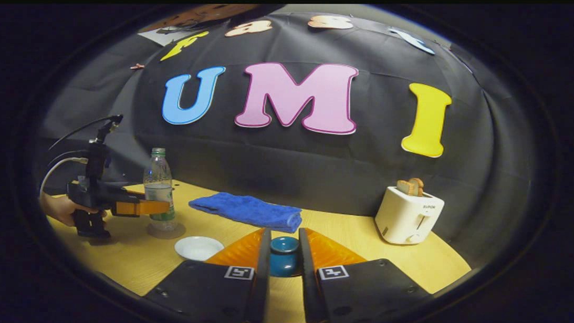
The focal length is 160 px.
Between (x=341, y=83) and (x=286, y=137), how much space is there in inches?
10.32

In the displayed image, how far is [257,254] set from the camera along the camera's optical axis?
85mm

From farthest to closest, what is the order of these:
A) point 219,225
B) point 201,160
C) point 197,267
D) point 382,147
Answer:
1. point 201,160
2. point 382,147
3. point 219,225
4. point 197,267

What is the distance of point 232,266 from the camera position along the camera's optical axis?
6.8cm

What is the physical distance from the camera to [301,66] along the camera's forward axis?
1.366 feet

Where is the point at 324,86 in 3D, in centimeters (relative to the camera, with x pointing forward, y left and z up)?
(41.5, -11.3, 25.8)

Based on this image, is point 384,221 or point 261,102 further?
point 261,102

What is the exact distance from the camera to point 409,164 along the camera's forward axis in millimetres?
396

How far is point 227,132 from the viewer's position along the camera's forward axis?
507 mm

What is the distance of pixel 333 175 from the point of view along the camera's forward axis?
0.466 m

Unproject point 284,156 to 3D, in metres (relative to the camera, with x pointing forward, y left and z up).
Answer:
(0.486, 0.008, 0.018)

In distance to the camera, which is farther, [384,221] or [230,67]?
[230,67]

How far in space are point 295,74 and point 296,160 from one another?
31.5 cm

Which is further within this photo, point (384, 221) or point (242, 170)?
point (242, 170)

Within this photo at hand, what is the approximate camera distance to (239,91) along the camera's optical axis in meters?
0.467

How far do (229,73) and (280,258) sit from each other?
620 mm

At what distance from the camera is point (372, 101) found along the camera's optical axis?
0.394m

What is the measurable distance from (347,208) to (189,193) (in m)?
0.581

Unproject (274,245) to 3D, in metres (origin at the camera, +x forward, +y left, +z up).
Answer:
(0.111, 0.010, -0.076)

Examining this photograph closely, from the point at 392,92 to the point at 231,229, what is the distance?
653 millimetres

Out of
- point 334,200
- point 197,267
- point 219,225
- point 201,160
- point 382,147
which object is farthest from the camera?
point 201,160

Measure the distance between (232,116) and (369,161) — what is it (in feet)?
1.512

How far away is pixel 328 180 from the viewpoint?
0.473 metres
